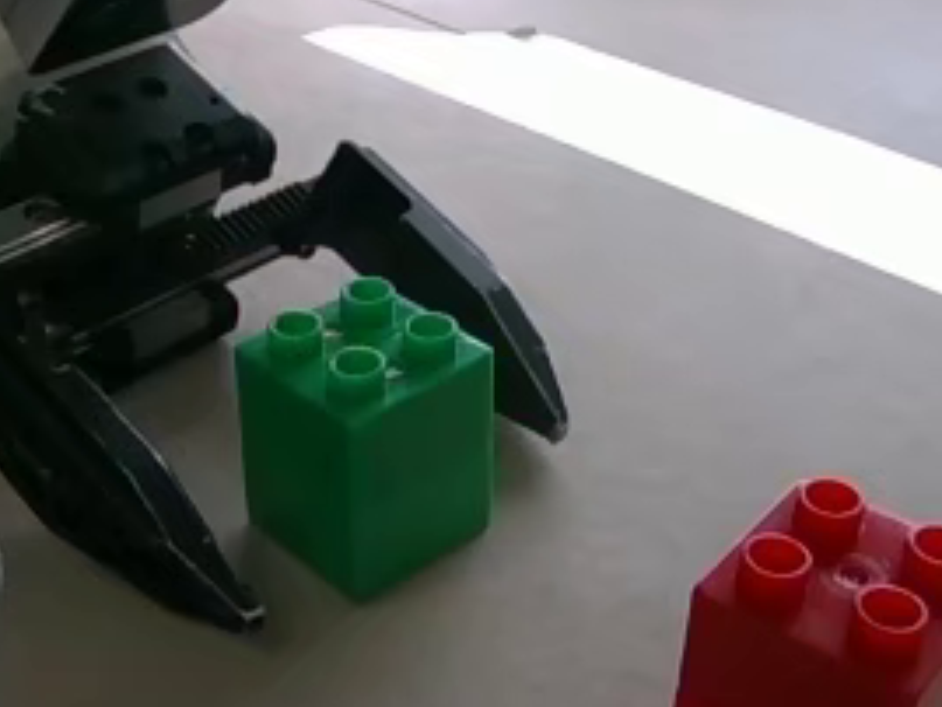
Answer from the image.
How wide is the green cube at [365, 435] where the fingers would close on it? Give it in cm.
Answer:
4.3 cm.
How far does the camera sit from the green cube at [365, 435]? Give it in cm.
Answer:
21.6 cm.
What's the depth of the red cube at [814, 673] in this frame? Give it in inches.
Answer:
6.9 in.
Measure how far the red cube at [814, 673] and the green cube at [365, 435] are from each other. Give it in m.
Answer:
0.075 m.
